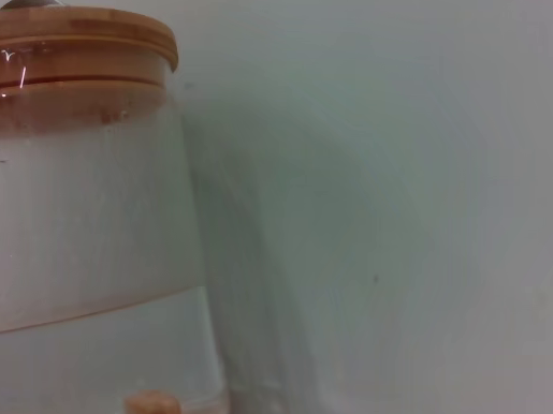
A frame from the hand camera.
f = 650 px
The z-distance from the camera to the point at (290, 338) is 43 cm.
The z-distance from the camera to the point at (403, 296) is 40 cm.
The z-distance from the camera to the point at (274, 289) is 43 cm.
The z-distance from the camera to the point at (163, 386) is 32 cm.
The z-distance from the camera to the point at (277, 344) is 43 cm.
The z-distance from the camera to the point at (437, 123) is 38 cm.
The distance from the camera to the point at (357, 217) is 40 cm.
